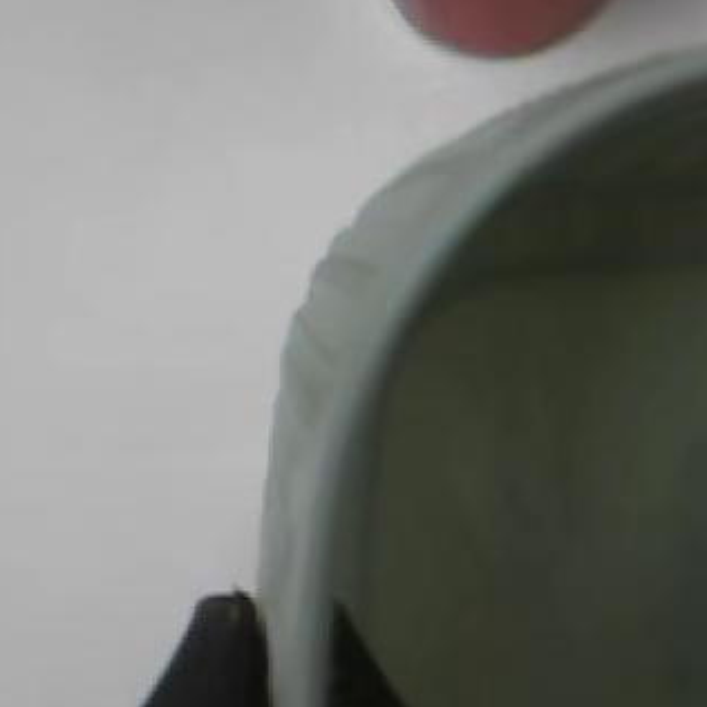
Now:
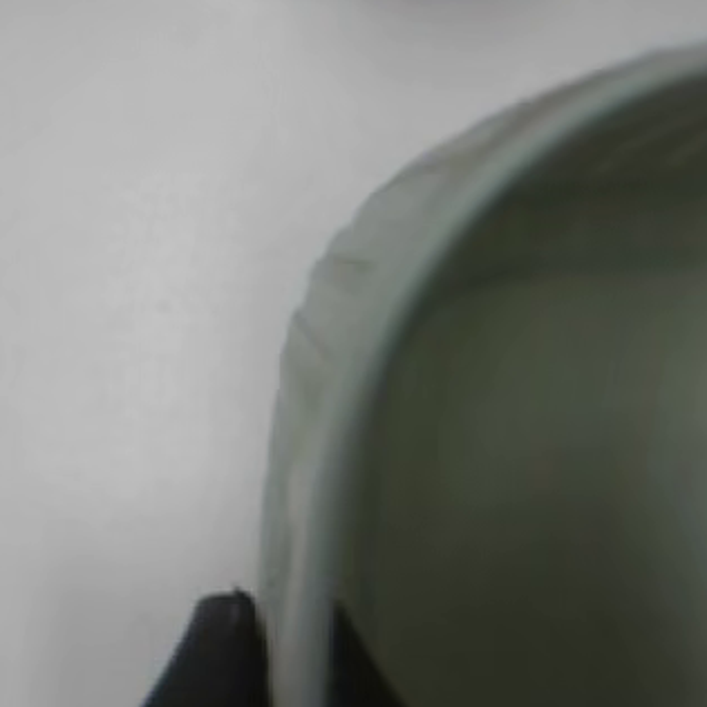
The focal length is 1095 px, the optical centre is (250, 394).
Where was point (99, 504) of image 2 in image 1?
hidden
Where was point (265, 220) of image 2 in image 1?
hidden
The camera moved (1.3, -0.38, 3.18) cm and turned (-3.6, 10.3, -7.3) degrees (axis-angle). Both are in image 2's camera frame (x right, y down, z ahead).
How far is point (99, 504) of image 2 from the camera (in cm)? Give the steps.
Same point in image 1: hidden, so can't triangulate
Estimated depth ≈ 22.1 cm
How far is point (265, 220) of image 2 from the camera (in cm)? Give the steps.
Same point in image 1: hidden, so can't triangulate
Estimated depth ≈ 21.9 cm
